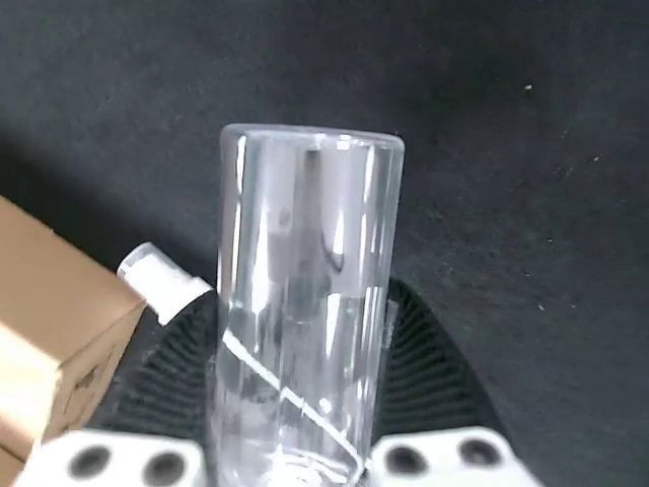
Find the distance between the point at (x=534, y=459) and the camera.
18.2 cm
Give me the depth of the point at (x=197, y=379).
9.8 cm
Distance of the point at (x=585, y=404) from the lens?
16.7 cm
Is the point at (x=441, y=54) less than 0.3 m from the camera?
Yes
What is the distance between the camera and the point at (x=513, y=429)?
18.0 cm
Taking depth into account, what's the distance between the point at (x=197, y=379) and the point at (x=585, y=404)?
14.4 cm
